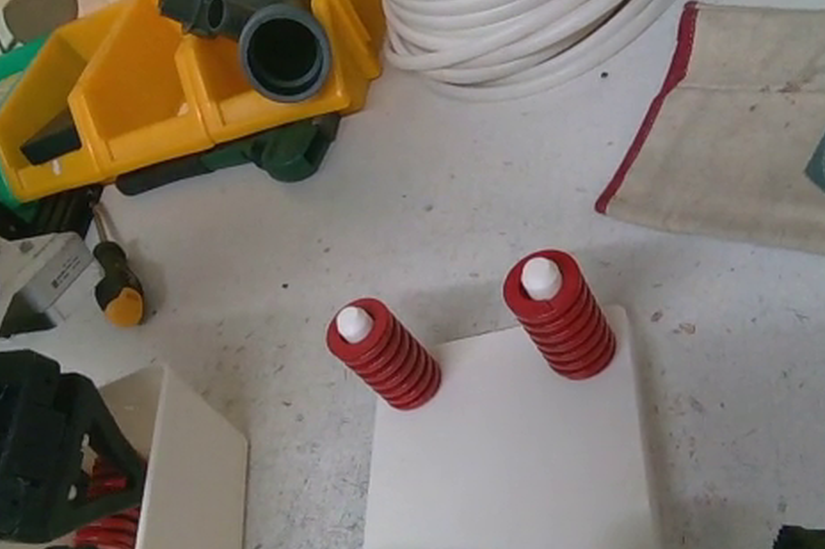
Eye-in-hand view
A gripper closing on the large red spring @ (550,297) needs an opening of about 2.8 centimeters.
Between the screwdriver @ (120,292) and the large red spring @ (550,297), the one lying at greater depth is the screwdriver.
